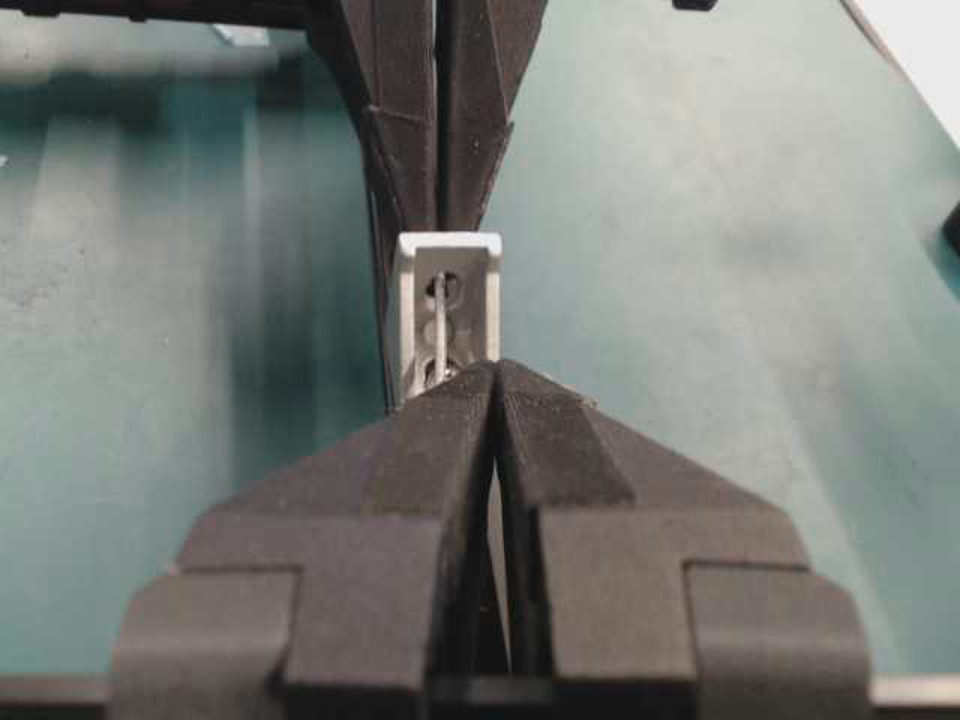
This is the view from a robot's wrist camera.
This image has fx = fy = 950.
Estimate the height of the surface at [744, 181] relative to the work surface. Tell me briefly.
It's 0.0 inches up.

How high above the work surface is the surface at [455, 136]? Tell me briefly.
It's 2.8 inches up.

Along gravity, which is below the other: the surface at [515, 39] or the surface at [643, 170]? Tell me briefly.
The surface at [643, 170] is lower.

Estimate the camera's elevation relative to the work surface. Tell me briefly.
It's 7.1 inches up.

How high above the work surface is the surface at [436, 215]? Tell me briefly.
Its height is 2.3 inches.

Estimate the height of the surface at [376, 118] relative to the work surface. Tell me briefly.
It's 2.9 inches up.

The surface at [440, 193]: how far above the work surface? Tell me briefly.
Its height is 2.5 inches.

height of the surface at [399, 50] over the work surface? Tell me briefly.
It's 3.2 inches up.

